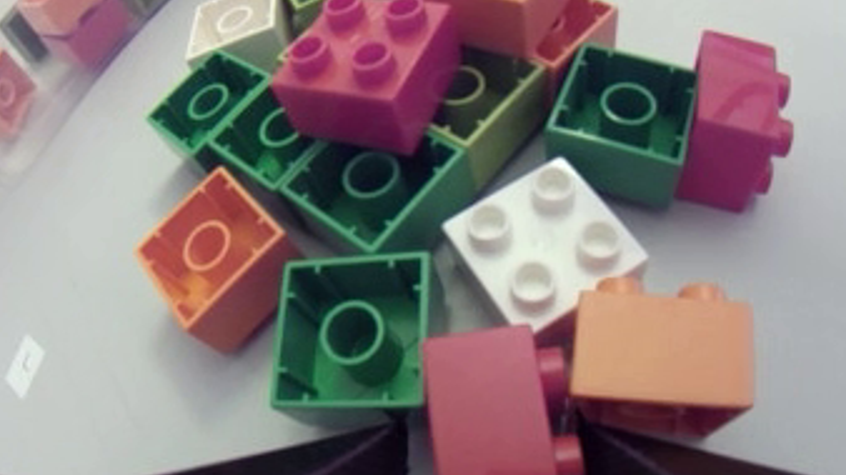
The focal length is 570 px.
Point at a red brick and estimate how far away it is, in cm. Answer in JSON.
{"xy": [481, 388], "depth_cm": 9.8}
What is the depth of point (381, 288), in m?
0.119
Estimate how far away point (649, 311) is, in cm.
9.4
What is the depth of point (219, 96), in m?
0.149
